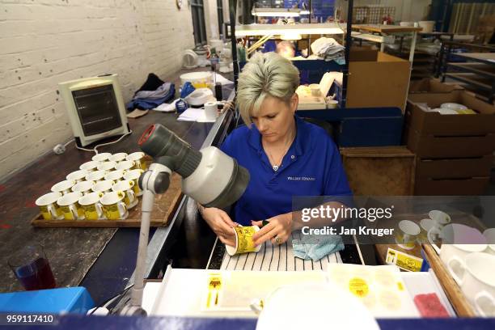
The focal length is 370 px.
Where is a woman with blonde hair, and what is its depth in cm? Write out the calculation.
Location: (276, 153)
Opposite edges: (272, 242), (277, 54)
Span in pixels = √((277 − 272)² + (242 − 54)²) = 188 px
Actual span ≈ 69.1 cm
Depth = focal length × actual span ÷ span in pixels = 370 × 69.1 ÷ 188 = 136.0 cm
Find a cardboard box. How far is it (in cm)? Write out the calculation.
Location: (454, 167)
Opposite edges: (416, 170), (491, 166)
Span in pixels = √((491 − 416)² + (170 − 166)²) = 75 px
Actual span ≈ 45.8 cm
Depth = focal length × actual span ÷ span in pixels = 370 × 45.8 ÷ 75 = 225.9 cm
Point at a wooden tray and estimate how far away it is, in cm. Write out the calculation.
Location: (134, 213)
Opposite edges: (32, 225), (178, 202)
Span in pixels = √((178 − 32)² + (225 − 202)²) = 148 px
Actual span ≈ 50.6 cm
Depth = focal length × actual span ÷ span in pixels = 370 × 50.6 ÷ 148 = 126.5 cm
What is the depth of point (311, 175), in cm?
135.7
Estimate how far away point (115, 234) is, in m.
1.21
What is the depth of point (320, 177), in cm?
135.8
